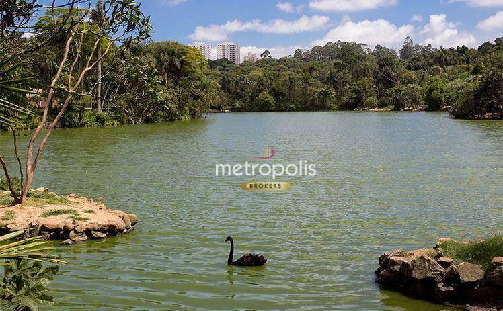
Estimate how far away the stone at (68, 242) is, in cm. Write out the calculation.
Edge pixels: (59, 243), (75, 242)
Actual size ≈ 30.1 cm
Size in pixels = √((75 − 59)² + (243 − 242)²) = 16 px
Focal length ≈ 490 px
Depth = focal length × actual size / size in pixels = 490 × 30.1 / 16 = 921.8 cm
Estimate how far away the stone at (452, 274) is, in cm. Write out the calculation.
Edge pixels: (452, 264), (453, 281)
Actual size ≈ 23.2 cm
Size in pixels = √((453 − 452)² + (281 − 264)²) = 17 px
Depth = focal length × actual size / size in pixels = 490 × 23.2 / 17 = 668.7 cm
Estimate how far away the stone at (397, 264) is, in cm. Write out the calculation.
Edge pixels: (398, 256), (394, 271)
Actual size ≈ 23.1 cm
Size in pixels = √((398 − 394)² + (271 − 256)²) = 16 px
Depth = focal length × actual size / size in pixels = 490 × 23.1 / 16 = 707.4 cm
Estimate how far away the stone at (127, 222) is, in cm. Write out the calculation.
Edge pixels: (123, 213), (130, 229)
Actual size ≈ 37.2 cm
Size in pixels = √((130 − 123)² + (229 − 213)²) = 17 px
Depth = focal length × actual size / size in pixels = 490 × 37.2 / 17 = 1072.2 cm
